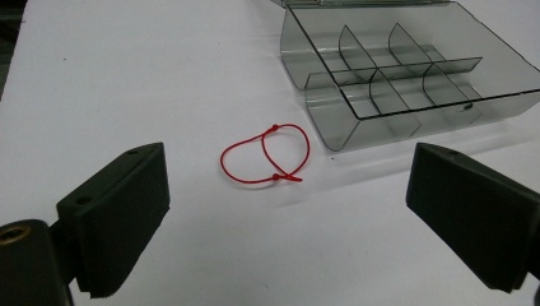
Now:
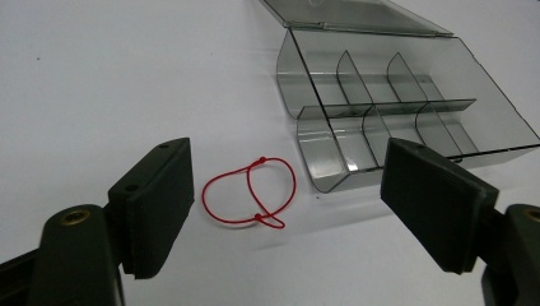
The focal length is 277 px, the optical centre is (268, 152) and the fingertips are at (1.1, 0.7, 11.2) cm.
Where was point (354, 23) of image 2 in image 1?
out of view
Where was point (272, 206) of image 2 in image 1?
[289, 168]
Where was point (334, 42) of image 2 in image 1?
[332, 19]
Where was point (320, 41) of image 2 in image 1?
[319, 18]
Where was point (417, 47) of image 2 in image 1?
[415, 16]
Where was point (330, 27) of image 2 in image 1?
[326, 3]
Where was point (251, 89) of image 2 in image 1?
[258, 70]
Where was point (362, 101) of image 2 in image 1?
[365, 66]
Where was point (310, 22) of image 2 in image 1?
[307, 0]
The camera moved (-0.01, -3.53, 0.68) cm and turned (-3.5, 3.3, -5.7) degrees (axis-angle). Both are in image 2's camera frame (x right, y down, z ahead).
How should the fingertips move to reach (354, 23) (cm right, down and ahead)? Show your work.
Same point in image 1: out of view, so can't triangulate
Depth by eye ≈ 23.2 cm
Right of the camera = (x - centre x) · depth / focal length = (354 - 268) · 23.2 / 277 = 7.2 cm
Down from the camera = (y - centre y) · depth / focal length = (23 - 152) · 23.2 / 277 = -10.8 cm
Offset = (right, down, depth) - fingertips = (7.2, -10.8, 23.2) - (1.1, 0.7, 11.2) = (6.1, -11.5, 12.0) cm
Between the fingers? no
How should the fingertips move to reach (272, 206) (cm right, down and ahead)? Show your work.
Same point in image 1: (289, 168)
Lens distortion: small
With the camera's turn undone = (289, 168) rotated by (3.5, -3.3, 5.7) degrees = (272, 152)
Disparity in y = 152 - 206 = -54 px
Pixels from centre = 152 - 152 = 0 px
Depth = (focal length · move down - pixels from centre · move ahead) / disparity = (277 · (-3.53) - 0 · 0.68) / (-54) = (-977.81 - 0) / (-54) = -977.81 / (-54) = 18.1 cm
Right of the camera = (x - centre x) · depth / focal length = (272 - 268) · 18.1 / 277 = 0.3 cm
Down from the camera = (y - centre y) · depth / focal length = (206 - 152) · 18.1 / 277 = 3.5 cm
Offset = (right, down, depth) - fingertips = (0.3, 3.5, 18.1) - (1.1, 0.7, 11.2) = (-0.8, 2.8, 6.9) cm
Between the fingers? no
